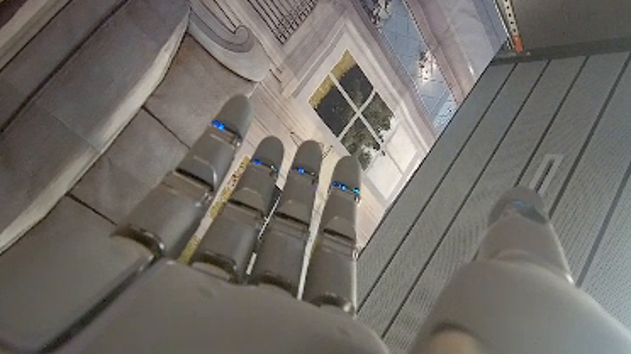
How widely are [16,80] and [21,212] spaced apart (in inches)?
7.52

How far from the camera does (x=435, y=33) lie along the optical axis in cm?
107.3

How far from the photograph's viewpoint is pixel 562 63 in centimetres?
198.9

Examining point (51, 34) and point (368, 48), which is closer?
point (51, 34)

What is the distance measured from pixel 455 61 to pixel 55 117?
99.8cm

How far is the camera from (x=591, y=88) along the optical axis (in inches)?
68.99

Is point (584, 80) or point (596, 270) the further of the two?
point (584, 80)

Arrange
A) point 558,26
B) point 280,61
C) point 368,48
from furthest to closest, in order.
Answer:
point 558,26
point 368,48
point 280,61

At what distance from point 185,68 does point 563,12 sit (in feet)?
6.67

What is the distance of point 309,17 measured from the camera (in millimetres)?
872

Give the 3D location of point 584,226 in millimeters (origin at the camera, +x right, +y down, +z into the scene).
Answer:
(1015, 173, 1358)

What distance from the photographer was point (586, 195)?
56.27 inches

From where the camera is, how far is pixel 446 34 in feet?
3.60

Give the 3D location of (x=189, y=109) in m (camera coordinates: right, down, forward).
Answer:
(-0.241, -0.119, 0.752)

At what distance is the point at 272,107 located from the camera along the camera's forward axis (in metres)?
0.86

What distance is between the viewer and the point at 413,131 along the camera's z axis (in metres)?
1.07

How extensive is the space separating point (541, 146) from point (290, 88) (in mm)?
1405

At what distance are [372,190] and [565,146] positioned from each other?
1.16 metres

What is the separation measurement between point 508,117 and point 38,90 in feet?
6.51

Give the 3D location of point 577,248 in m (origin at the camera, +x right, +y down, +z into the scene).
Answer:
(0.966, 0.244, 1.323)

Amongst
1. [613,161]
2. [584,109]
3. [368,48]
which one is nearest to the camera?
[368,48]

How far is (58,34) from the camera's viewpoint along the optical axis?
0.63 meters
